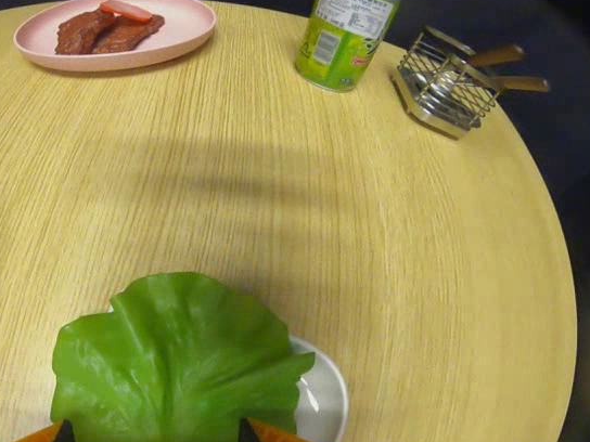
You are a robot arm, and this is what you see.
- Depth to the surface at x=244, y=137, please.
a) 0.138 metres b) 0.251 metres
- b
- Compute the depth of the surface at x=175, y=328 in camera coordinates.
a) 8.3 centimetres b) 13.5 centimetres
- b
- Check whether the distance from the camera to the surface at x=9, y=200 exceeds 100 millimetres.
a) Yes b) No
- a
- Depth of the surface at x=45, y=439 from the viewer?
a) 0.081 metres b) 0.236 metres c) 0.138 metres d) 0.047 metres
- a
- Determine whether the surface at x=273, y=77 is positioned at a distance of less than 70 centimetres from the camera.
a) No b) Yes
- b
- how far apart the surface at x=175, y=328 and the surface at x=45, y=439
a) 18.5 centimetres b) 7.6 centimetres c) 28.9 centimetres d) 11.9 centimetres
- b
